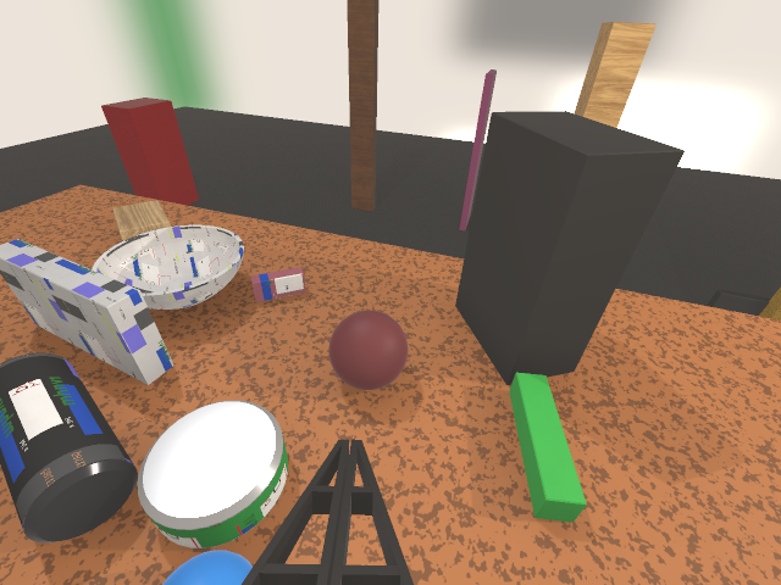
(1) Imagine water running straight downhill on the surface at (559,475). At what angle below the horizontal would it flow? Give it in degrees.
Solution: about 0°
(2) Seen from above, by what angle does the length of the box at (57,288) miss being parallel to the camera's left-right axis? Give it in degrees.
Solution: about 26°
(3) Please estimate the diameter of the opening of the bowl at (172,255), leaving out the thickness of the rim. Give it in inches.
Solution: about 5.2 inches
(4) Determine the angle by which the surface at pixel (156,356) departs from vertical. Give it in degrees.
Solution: about 0°
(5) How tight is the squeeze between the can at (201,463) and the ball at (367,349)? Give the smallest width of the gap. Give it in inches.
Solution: about 2.3 inches
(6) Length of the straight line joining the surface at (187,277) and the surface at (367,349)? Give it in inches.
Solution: about 10.8 inches
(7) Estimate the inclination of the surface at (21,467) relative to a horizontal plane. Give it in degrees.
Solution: about 34°
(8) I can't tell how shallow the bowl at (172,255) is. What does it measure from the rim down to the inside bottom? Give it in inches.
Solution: about 1.8 inches
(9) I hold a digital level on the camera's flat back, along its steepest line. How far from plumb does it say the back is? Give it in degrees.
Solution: about 37°
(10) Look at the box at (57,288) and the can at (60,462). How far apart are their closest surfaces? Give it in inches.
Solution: about 0.9 inches
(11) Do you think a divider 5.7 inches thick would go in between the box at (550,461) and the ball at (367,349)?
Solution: no
